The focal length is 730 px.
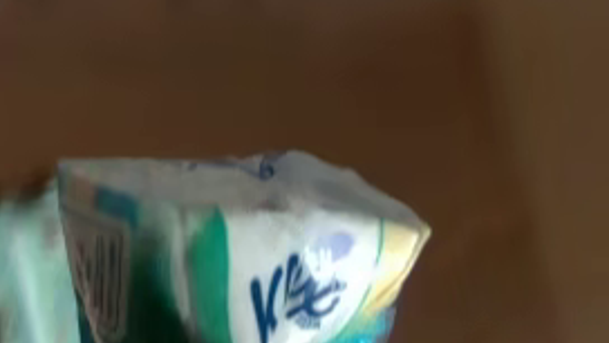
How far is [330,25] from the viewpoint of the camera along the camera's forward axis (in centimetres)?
73.8

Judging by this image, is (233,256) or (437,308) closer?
(233,256)

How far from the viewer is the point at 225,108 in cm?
59.2

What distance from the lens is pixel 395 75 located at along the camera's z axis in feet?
2.669

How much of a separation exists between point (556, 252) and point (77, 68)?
695 mm

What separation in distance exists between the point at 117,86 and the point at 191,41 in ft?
0.300

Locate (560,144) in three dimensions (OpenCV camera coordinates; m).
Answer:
(0.308, -0.035, 0.967)

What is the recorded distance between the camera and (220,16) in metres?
0.610

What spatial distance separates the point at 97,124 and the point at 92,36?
6.5 centimetres

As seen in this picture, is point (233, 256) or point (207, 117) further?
point (207, 117)

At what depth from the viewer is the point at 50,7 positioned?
1.558ft

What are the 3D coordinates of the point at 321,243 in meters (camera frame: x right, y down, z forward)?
(0.002, 0.009, 0.092)

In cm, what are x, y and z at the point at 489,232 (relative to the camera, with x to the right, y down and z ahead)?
(20.6, 6.9, 89.5)

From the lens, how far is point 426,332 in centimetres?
74.9

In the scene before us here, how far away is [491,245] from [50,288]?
61.0cm

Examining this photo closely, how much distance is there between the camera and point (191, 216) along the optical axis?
0.077 meters

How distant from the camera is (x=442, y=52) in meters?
0.908

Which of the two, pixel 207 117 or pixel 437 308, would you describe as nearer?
pixel 207 117

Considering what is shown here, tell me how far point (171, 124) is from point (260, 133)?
0.101 metres

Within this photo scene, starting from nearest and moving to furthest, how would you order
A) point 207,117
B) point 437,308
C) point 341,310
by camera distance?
1. point 341,310
2. point 207,117
3. point 437,308

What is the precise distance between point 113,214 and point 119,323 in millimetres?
12

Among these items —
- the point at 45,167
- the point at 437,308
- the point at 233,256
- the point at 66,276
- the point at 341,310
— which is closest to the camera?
the point at 233,256

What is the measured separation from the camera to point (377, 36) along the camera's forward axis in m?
0.801
